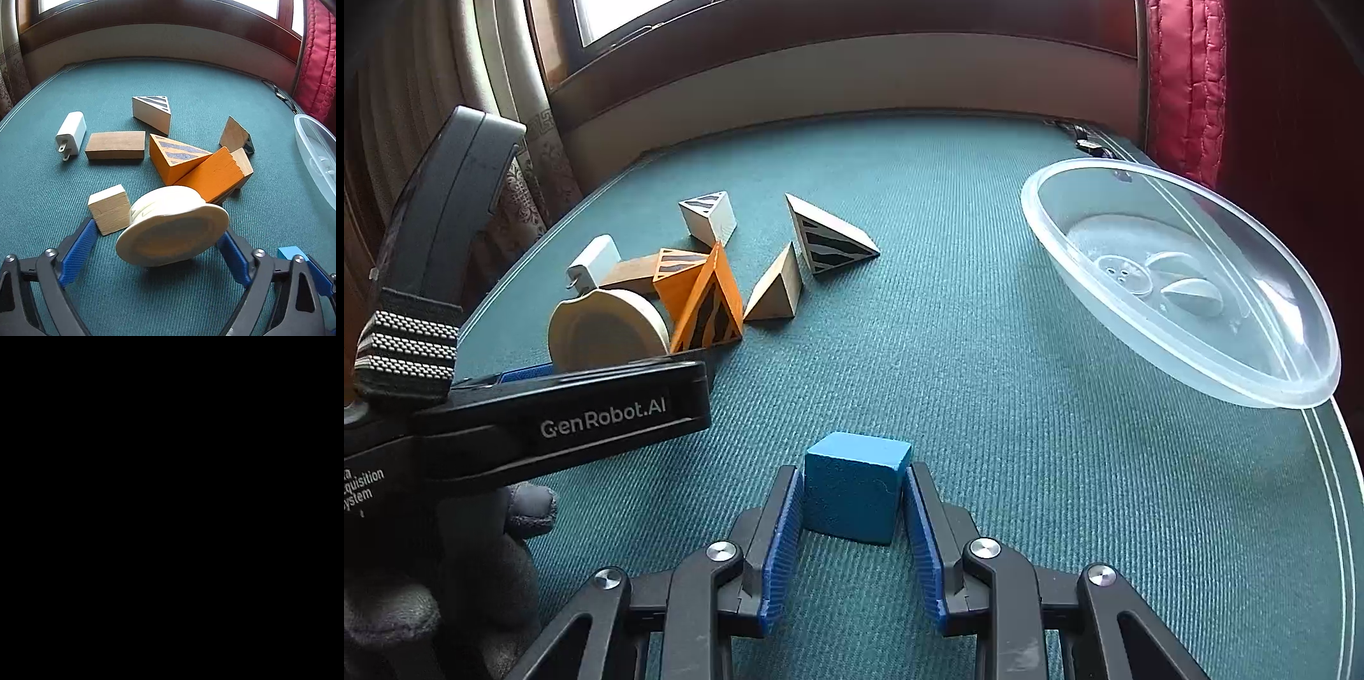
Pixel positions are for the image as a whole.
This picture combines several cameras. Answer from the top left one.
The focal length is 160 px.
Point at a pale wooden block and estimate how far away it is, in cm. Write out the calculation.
Pixel: (109, 208)
Edges: (103, 190), (119, 230)
Size in pixels = sqrt((119 - 103)**2 + (230 - 190)**2) = 43 px
True size ~ 3.3 cm
Depth = focal length * true size / size in pixels = 160 * 3.3 / 43 = 12.3 cm
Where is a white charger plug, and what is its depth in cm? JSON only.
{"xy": [71, 134], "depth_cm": 13.9}
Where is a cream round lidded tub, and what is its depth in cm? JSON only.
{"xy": [172, 232], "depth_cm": 7.6}
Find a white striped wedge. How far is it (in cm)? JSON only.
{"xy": [151, 114], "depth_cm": 17.5}
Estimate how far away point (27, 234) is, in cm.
10.6
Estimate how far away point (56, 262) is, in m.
0.061
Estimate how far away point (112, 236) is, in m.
0.114
